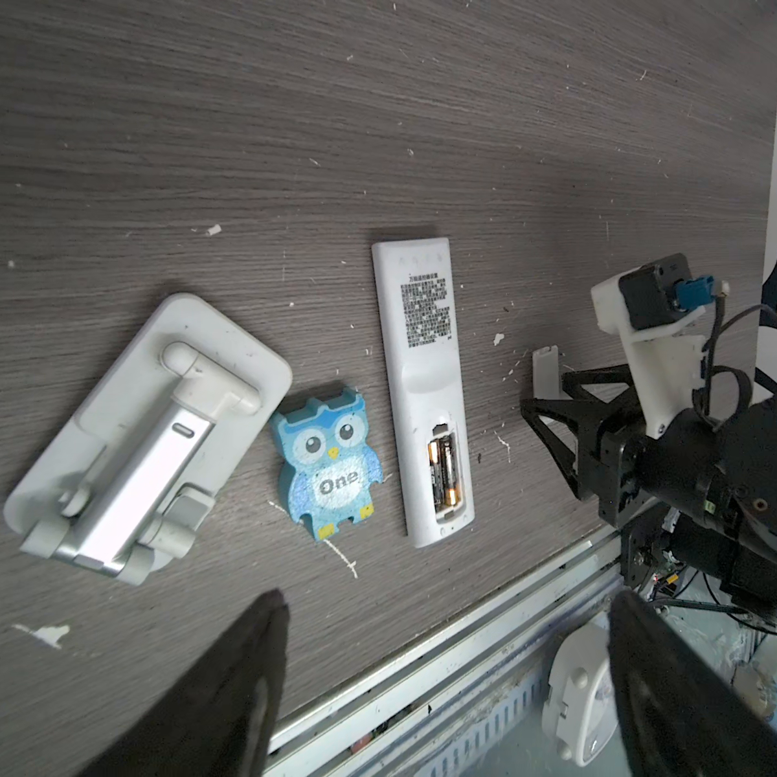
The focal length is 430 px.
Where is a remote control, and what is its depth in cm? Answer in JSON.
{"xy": [423, 384], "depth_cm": 26.3}
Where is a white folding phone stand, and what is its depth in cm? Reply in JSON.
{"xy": [144, 438], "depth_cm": 18.0}
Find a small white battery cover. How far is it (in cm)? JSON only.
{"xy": [544, 366], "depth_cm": 35.8}
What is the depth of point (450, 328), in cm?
27.1
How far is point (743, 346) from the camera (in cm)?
60.3
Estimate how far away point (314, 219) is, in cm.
23.2
